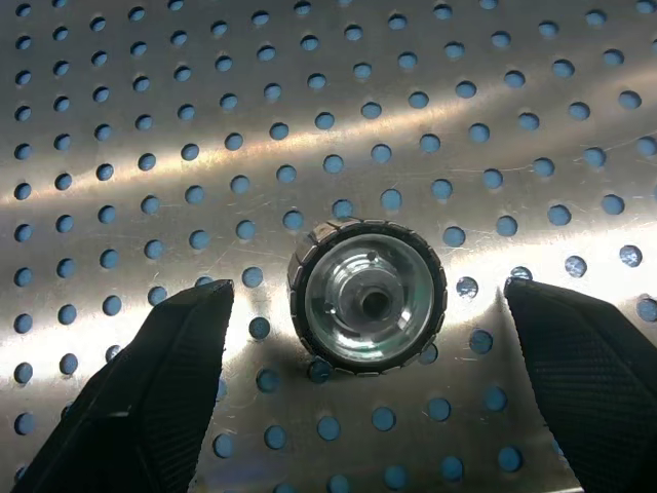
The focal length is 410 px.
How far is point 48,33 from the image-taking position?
0.17 m

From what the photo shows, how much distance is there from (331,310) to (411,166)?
6.0 centimetres

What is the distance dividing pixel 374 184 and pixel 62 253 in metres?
0.11

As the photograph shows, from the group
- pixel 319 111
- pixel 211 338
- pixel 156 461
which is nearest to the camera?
pixel 156 461

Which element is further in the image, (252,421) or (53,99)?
(53,99)

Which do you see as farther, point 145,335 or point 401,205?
point 401,205

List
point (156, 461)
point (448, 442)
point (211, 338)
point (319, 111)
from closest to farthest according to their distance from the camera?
point (156, 461)
point (211, 338)
point (448, 442)
point (319, 111)

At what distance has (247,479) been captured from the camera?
0.12m

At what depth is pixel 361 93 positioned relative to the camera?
0.470ft

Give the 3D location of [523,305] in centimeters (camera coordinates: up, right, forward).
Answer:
(-1.3, 4.6, 9.3)

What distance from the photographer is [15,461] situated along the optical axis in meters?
0.12

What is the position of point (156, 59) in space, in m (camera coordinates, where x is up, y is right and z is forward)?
(0.073, -0.066, 0.155)

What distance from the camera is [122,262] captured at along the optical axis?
0.14 m

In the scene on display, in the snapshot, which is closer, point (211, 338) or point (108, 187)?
point (211, 338)

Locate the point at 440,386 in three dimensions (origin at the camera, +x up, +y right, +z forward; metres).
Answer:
(-0.039, 0.032, 0.113)

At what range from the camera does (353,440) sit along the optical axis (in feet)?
0.37

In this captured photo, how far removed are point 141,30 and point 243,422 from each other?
153mm

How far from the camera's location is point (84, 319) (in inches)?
5.19

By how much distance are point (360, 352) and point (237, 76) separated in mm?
109

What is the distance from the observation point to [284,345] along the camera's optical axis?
0.397 feet

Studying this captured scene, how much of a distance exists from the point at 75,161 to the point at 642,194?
191 millimetres

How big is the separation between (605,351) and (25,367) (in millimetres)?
158

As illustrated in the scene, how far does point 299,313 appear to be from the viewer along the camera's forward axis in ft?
0.34
